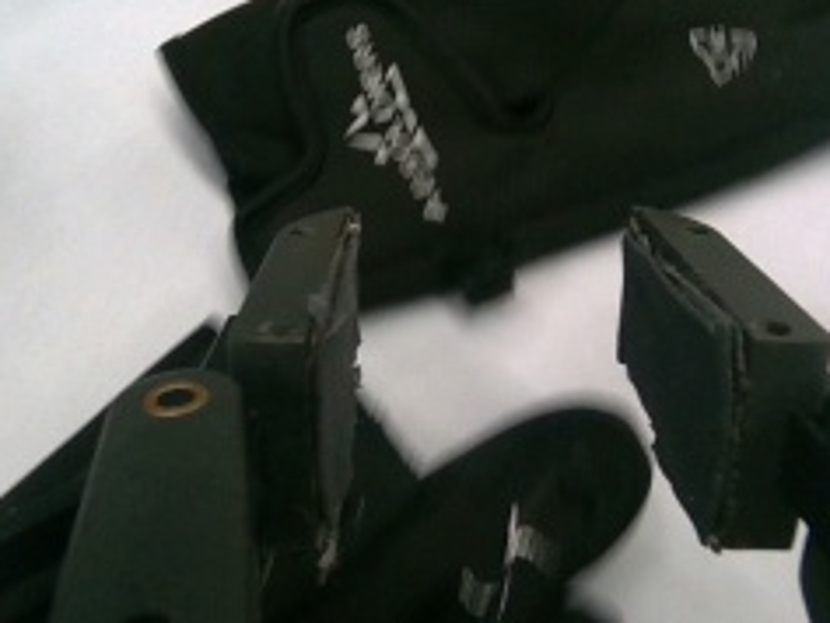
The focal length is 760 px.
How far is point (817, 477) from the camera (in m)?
0.069
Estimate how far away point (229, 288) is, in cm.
17.5
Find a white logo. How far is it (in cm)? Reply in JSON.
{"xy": [383, 131], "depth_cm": 17.1}
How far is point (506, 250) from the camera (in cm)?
16.4
